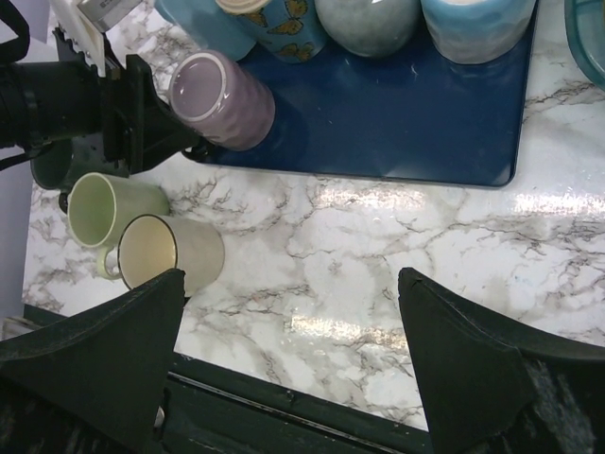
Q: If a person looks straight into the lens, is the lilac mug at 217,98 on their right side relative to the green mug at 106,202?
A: No.
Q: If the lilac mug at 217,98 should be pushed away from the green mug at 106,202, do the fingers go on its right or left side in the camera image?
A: Left.
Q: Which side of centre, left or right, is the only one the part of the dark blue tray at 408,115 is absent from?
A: Left.
